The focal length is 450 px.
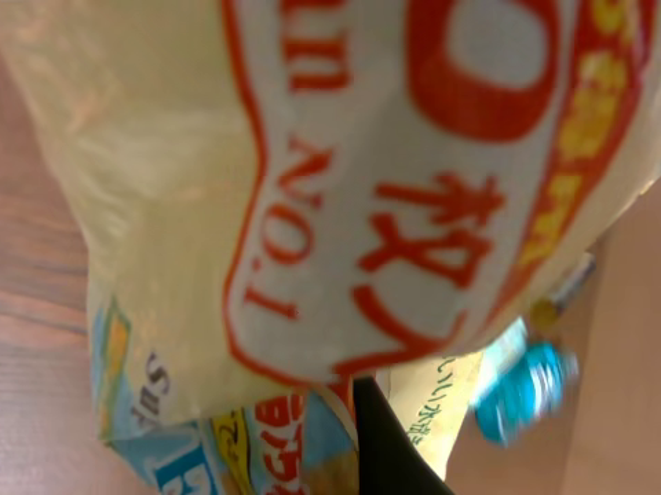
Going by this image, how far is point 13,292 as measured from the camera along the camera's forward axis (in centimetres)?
25.8

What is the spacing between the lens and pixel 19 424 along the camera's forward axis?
0.27 meters

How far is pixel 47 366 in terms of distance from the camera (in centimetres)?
27.3

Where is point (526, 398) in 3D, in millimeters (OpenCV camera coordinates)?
(229, 176, 534)

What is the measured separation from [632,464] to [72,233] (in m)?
0.74

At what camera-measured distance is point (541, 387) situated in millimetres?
549

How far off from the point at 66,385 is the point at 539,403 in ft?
1.66

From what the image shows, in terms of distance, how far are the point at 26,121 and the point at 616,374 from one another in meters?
0.76

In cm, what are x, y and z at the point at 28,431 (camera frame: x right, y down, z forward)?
(-19.0, 11.6, 26.9)

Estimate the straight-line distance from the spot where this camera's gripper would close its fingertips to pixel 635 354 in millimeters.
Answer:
714

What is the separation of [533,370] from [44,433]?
51.3 centimetres

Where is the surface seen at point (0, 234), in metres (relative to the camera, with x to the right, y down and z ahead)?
(-0.196, -0.008, 0.252)

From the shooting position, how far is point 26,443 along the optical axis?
0.27 meters

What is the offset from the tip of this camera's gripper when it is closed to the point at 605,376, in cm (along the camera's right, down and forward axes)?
(40.7, 15.4, 57.8)

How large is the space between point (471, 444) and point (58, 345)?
0.47 meters

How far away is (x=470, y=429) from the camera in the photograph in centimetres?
53.6

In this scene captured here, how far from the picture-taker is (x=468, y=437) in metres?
0.54

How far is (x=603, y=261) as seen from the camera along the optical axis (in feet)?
2.33

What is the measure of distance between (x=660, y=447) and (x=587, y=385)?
0.11 meters

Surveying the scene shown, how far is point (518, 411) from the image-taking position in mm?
527
